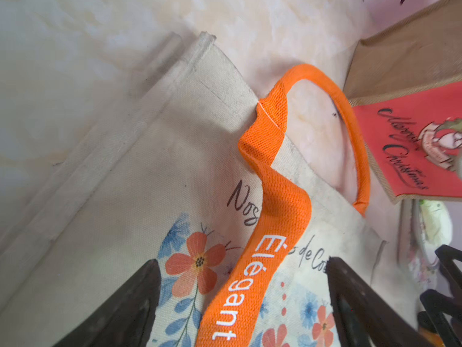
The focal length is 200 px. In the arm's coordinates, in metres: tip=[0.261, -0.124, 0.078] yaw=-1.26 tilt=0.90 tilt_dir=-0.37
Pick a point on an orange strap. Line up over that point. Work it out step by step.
Orange strap: at (227, 324)
Going straight down, the gripper lands at: (193, 250)
Error right in the image ≈ 0.022 m
Error up in the image ≈ -0.044 m
Image right, in the arm's axes = (cos(yaw), sin(yaw)) = (cos(-1.26), sin(-1.26)) = (0.306, -0.952)
Image up, in the arm's axes = (-sin(yaw), cos(yaw)) = (0.952, 0.306)
Move = error right × image right + error up × image up = 0.022 × (0.306, -0.952) + (-0.044) × (0.952, 0.306) = (-0.035, -0.034) m
Target = tip + move = (0.261, -0.124) + (-0.035, -0.034) = (0.226, -0.158) m
Distance to move = √((-0.035)² + (-0.034)²) = 0.049 m
Lined up already (within 0.02 m)? 0.049 ≥ 0.02, so no
